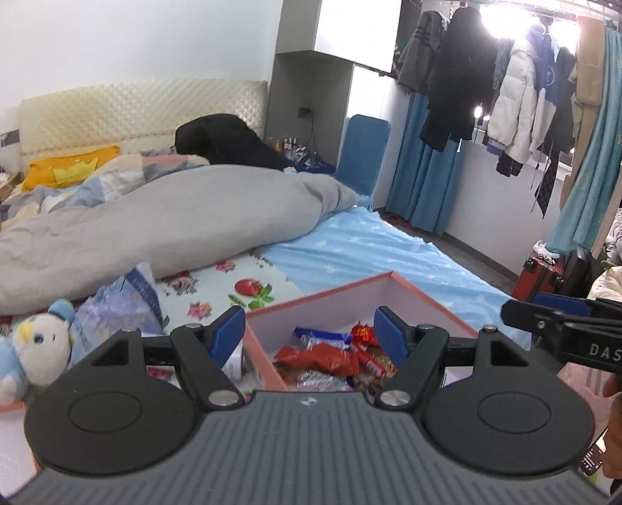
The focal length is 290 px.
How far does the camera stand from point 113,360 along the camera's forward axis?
2.86 inches

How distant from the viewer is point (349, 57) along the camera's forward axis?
1.650 m

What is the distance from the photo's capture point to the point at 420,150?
2.282 metres

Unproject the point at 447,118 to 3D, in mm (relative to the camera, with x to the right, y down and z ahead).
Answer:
(722, -662, 1311)

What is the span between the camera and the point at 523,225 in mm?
1762

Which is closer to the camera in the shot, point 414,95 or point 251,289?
point 251,289

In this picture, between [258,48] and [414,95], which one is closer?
[258,48]

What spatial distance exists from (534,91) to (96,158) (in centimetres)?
215.1

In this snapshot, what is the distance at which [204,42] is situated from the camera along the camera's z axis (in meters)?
1.543

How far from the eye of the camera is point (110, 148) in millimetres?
1390

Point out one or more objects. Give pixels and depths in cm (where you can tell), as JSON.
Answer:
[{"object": "plush toy", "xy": [34, 349]}, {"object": "flowered sheet", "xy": [248, 287], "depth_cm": 66.8}, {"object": "red bag", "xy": [322, 355], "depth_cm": 44.9}, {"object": "grey duvet", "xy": [155, 225], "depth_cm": 69.4}, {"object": "crumpled bag", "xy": [124, 302], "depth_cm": 44.1}, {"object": "blue-and-white wrapper", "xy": [320, 335], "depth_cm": 52.3}]

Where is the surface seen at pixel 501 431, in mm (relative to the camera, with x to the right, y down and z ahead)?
(40, 39, 41)

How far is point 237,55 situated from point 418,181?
1.784m

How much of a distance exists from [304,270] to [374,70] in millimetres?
1797

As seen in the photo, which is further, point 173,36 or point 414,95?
point 414,95

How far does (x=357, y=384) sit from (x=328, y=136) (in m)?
1.953

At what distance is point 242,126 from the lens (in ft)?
3.970

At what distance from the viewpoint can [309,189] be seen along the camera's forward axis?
998 mm
